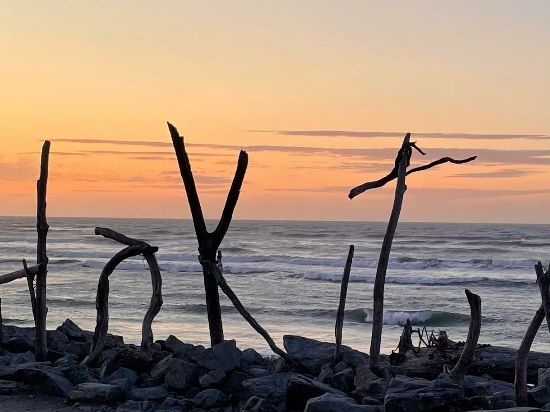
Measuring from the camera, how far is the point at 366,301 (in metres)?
30.1

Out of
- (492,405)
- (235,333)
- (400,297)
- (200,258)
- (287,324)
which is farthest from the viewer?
(400,297)

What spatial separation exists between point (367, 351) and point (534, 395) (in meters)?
8.41

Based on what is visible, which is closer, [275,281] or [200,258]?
[200,258]

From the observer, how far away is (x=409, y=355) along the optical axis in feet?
36.8

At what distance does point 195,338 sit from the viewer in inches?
749

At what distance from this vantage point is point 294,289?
3407 centimetres

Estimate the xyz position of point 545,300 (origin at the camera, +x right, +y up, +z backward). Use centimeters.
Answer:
(211, -74, -771)

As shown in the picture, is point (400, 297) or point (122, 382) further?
point (400, 297)

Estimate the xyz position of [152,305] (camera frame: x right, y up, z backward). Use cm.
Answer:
(-126, -104, -1055)

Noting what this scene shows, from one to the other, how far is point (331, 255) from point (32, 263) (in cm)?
1556

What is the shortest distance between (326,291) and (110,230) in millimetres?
23163

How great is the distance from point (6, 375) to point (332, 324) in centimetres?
1423

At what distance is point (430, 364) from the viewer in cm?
1000

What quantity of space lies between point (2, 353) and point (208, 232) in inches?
111

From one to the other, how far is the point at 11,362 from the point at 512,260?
39.9 metres

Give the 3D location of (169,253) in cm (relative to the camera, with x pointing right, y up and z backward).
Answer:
(-536, -246, -5221)

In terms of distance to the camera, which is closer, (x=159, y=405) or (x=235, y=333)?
(x=159, y=405)

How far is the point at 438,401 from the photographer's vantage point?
7.82m

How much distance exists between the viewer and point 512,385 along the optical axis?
9.16 metres

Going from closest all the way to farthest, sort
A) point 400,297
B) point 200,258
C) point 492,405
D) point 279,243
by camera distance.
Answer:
point 492,405 < point 200,258 < point 400,297 < point 279,243

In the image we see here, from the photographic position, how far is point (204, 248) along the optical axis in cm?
968

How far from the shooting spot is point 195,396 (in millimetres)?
8892
